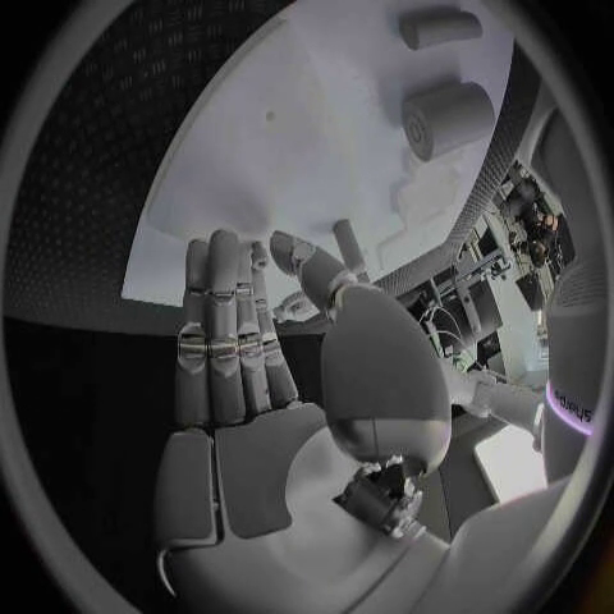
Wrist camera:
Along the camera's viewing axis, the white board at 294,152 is 8.3 cm out.
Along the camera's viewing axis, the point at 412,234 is 21.8 cm out.
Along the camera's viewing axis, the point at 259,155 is 7.6 cm out.
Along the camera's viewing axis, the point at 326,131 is 7.7 cm out.
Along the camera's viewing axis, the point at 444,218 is 19.7 cm out.
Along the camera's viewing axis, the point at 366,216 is 15.8 cm out.
